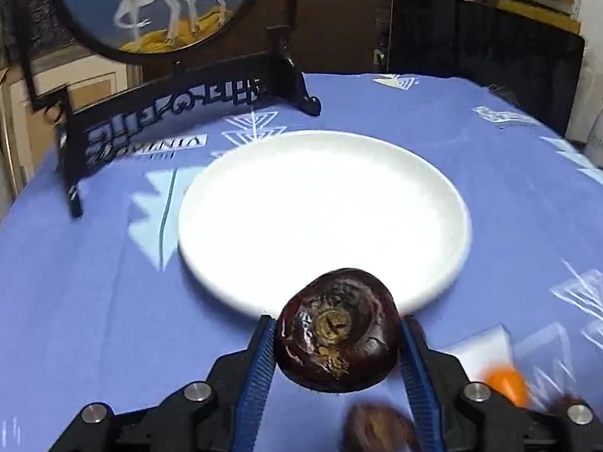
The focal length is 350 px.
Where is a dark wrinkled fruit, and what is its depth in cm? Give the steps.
Location: (336, 329)
Edge pixels: (275, 330), (400, 330)
Span in the image = 400 - 275 = 125 px
True span ≈ 4.0 cm
Distance = focal length × true span / span in the image = 350 × 4.0 / 125 = 11.2 cm
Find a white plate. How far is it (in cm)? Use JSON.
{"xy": [238, 182], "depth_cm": 35.2}
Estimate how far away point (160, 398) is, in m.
0.198
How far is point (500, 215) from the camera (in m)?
0.369
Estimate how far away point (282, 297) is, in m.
0.259
